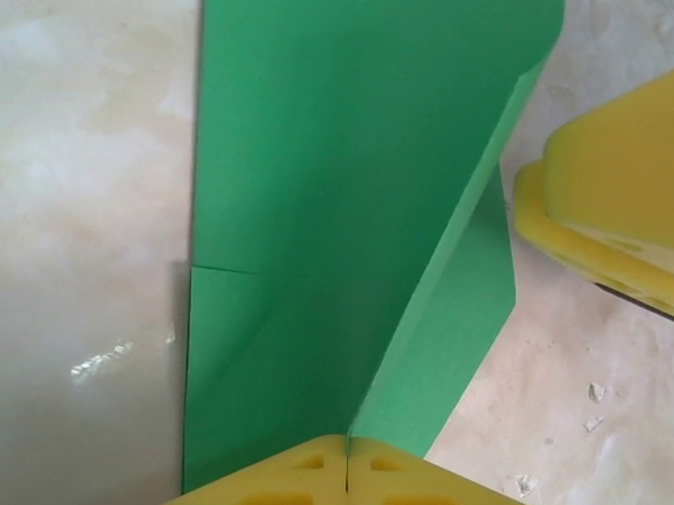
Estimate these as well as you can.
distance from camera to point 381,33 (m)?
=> 0.133 m
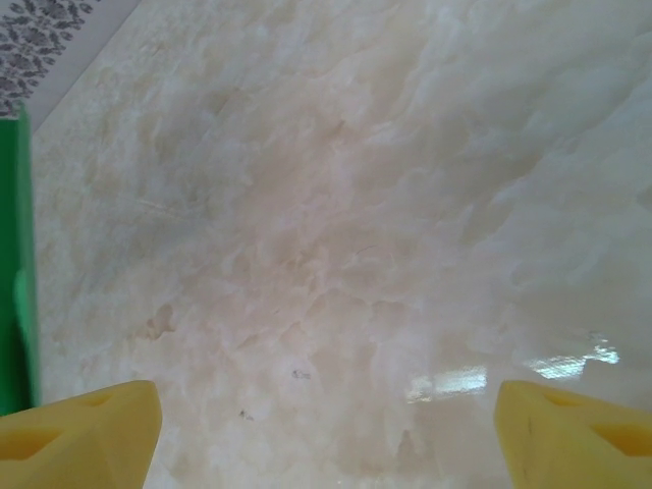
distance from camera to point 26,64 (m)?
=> 0.586 m
